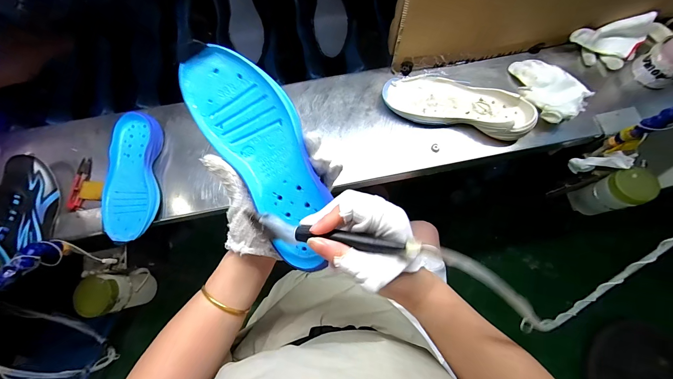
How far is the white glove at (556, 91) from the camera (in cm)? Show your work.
Opposite edges: (513, 62), (578, 114)
True span ≈ 16.8 cm
Span in the image = √((578 - 513)² + (114 - 62)²) = 83 px
Focal length ≈ 290 px
Distance = focal length × true span / span in the image = 290 × 16.8 / 83 = 58.7 cm
